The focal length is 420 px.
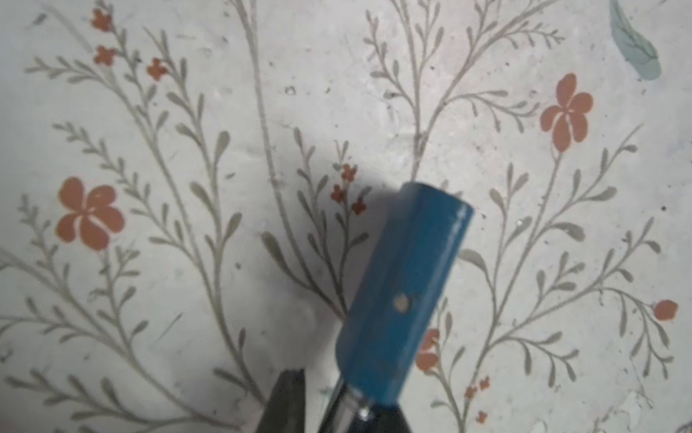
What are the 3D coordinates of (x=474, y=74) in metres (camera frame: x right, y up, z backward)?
(0.033, 0.035, -0.106)

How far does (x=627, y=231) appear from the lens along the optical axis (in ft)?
0.45

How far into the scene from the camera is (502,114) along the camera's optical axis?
112mm

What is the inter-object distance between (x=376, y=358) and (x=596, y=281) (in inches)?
3.70

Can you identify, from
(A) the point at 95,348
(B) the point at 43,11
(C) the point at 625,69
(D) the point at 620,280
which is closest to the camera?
(B) the point at 43,11

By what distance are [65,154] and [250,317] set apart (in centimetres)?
5.3

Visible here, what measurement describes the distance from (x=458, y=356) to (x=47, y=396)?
103 mm

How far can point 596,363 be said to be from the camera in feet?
0.48

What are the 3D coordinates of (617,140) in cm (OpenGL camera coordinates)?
(8.1, 2.2, -12.6)

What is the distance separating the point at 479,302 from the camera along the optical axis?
12.6 cm

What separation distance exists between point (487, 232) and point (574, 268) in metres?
0.04

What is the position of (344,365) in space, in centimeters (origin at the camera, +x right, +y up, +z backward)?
(-0.1, -2.5, -8.2)

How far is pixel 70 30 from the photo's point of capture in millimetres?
78

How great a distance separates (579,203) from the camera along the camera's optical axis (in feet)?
0.42

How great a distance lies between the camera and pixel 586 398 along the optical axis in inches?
5.90

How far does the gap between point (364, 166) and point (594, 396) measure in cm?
11.2

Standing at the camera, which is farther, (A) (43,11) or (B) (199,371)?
(B) (199,371)

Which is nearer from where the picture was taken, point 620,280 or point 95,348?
point 95,348

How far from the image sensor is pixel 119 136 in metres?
0.09

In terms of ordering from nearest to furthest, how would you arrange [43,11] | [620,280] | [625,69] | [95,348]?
[43,11]
[95,348]
[625,69]
[620,280]

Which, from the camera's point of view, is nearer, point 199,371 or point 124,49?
point 124,49

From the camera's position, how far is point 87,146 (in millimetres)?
85
